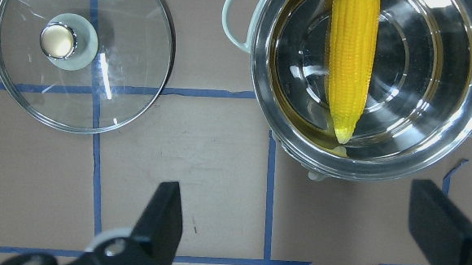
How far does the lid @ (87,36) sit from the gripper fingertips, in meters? 0.396 meters
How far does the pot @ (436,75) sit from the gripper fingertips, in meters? 0.316 meters
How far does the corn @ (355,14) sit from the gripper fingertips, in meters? 0.281 meters
